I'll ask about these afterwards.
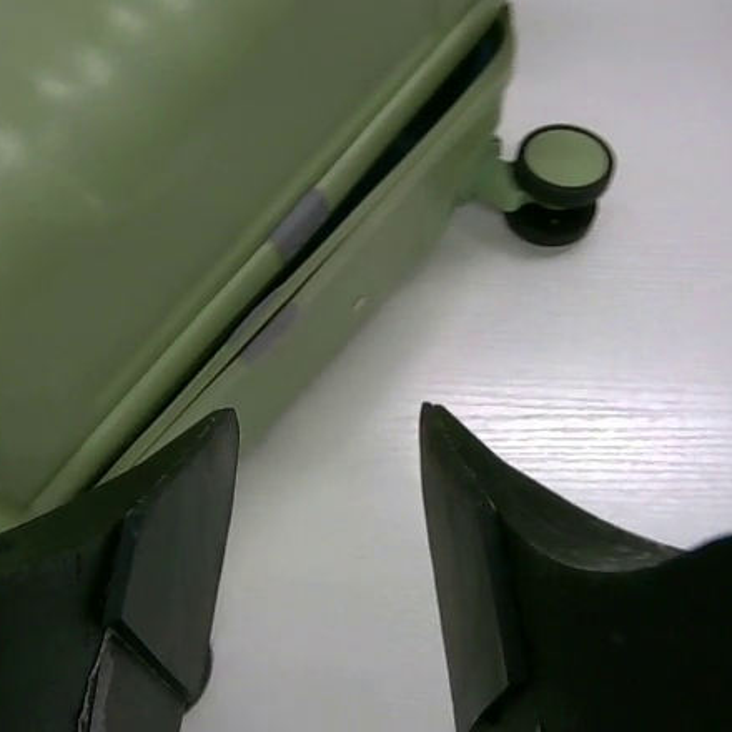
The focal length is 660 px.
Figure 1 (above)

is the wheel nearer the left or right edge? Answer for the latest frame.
Right
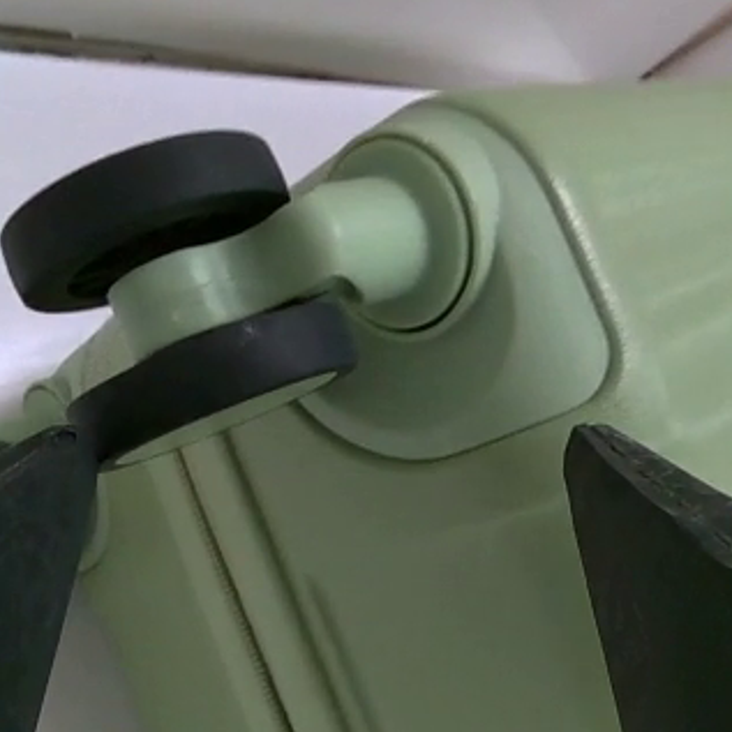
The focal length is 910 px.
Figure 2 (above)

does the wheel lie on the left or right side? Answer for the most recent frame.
Left
